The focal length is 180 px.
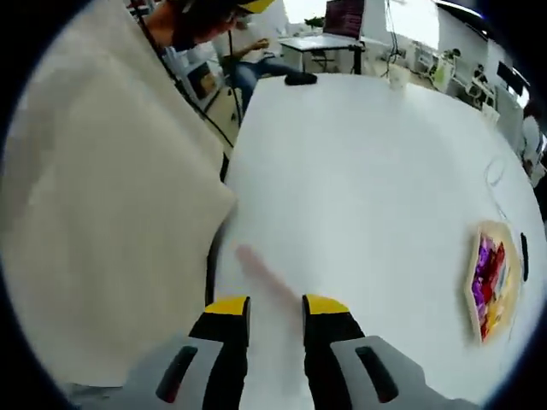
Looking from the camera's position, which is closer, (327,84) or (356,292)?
(356,292)

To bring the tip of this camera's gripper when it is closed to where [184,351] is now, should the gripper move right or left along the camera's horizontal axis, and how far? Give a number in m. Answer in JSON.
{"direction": "left", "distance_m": 0.046}

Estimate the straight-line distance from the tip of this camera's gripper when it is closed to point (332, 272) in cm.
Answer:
8.5

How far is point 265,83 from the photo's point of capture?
49.1 cm

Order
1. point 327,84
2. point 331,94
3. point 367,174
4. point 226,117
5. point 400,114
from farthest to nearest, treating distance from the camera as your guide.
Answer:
point 226,117 > point 327,84 > point 331,94 > point 400,114 > point 367,174

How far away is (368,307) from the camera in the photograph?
16.4 centimetres

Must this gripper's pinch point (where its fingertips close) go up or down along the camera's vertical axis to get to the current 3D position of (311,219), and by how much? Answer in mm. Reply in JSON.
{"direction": "up", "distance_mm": 46}

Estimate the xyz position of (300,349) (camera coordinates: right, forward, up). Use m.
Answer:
(0.026, 0.155, -0.151)

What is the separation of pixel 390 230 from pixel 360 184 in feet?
0.26

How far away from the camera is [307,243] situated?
0.706ft

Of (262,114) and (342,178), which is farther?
(262,114)

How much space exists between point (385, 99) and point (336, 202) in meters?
0.39

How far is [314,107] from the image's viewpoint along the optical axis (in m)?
0.36

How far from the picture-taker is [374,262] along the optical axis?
0.615 ft

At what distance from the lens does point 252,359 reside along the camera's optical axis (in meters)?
0.16

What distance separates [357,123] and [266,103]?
9.23 inches

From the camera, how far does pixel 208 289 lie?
0.21m

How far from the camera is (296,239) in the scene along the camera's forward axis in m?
0.22

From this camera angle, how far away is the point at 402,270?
0.17 meters

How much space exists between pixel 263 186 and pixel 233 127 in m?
1.64

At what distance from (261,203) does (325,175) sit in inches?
4.03

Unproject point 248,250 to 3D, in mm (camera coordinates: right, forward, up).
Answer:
(-36, 224, -49)

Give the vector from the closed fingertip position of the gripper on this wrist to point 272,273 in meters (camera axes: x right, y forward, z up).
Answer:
(-0.016, 0.077, -0.018)

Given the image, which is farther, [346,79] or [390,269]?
[346,79]

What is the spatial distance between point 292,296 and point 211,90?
2.79 m

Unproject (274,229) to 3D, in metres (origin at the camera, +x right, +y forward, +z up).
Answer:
(-0.002, 0.232, -0.023)

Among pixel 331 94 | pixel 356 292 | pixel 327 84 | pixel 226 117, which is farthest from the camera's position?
pixel 226 117
